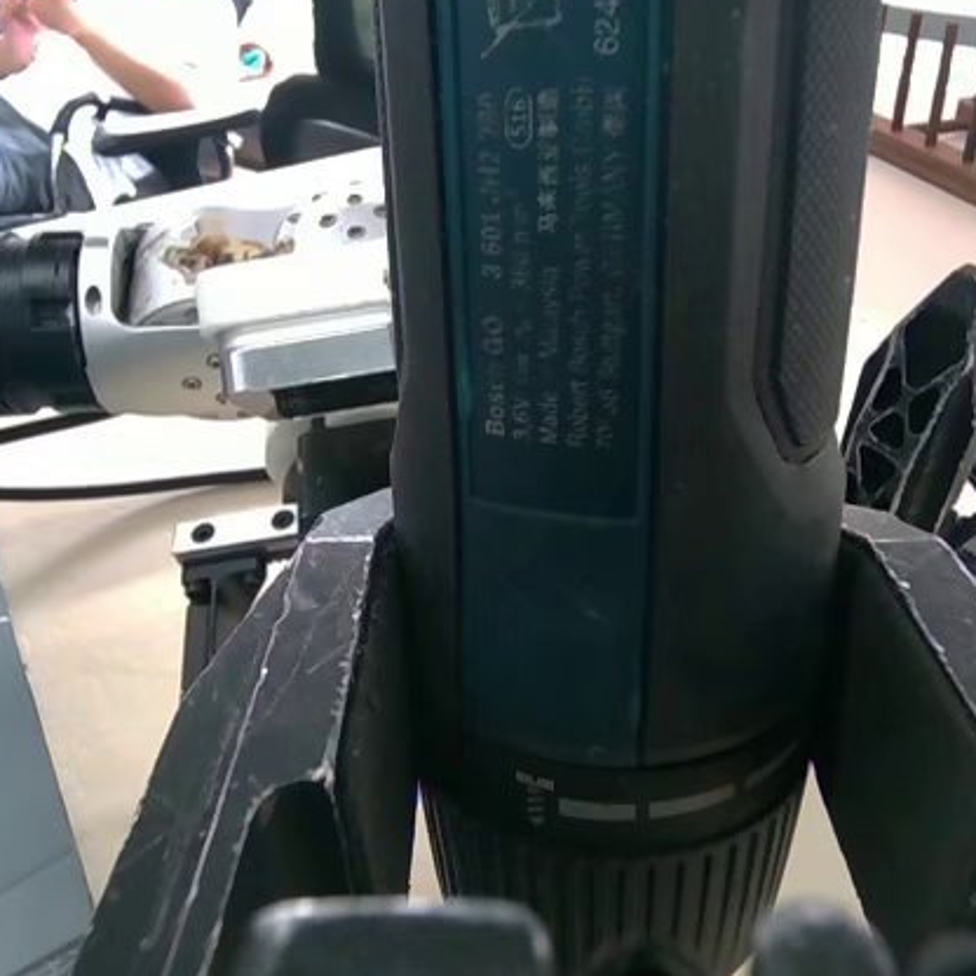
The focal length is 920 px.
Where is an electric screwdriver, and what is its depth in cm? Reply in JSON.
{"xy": [627, 43], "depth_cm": 5.9}
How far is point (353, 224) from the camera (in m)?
0.265
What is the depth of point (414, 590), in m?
0.076
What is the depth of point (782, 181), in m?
0.061
